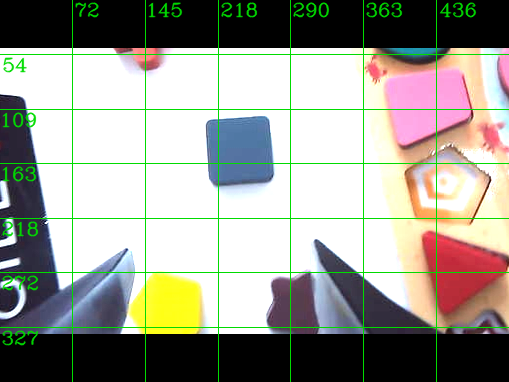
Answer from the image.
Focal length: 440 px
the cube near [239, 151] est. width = 3.5 cm
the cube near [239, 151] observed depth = 23.3 cm
